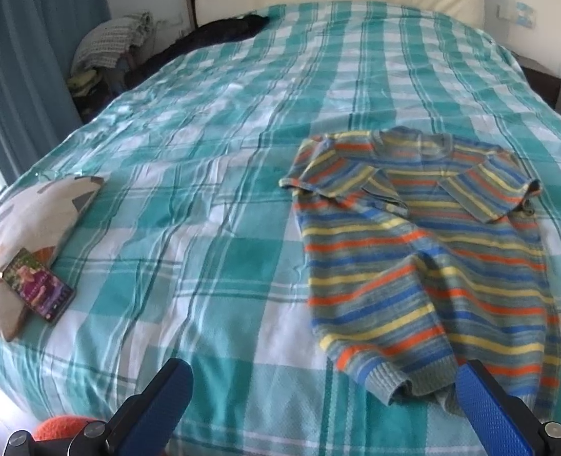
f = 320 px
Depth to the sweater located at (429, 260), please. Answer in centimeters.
Approx. 31.9 cm.
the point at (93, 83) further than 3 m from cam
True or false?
False.
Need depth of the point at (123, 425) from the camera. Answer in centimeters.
Approx. 6.7 cm.
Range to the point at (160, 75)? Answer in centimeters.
Approx. 137.2 cm.
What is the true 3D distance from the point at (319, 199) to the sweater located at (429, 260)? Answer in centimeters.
Approx. 18.2 cm.
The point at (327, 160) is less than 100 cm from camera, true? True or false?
True.
